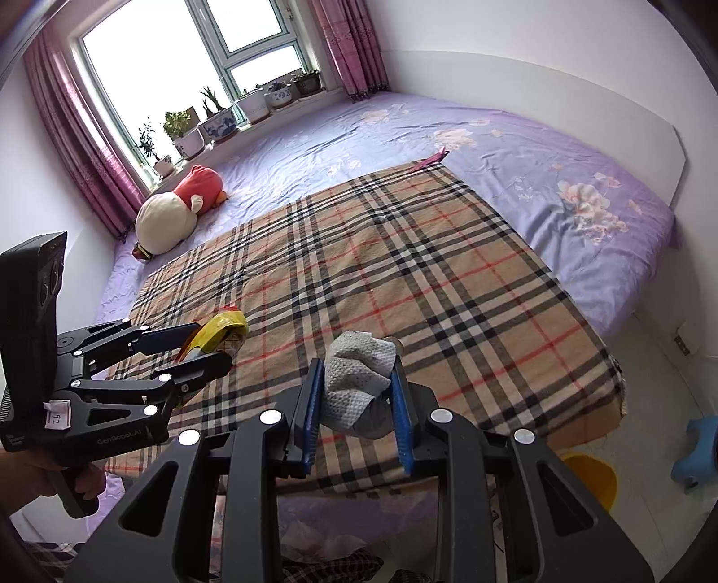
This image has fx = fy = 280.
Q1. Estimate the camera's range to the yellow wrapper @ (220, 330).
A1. Close to 159 millimeters.

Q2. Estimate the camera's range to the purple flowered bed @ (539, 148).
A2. Close to 730 millimeters.

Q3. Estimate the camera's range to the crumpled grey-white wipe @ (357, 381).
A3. Close to 103 millimeters.

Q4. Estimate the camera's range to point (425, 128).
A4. Close to 1051 millimeters.

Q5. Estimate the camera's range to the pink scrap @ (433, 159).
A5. Close to 377 millimeters.

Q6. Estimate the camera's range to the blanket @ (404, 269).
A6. Close to 239 millimeters.

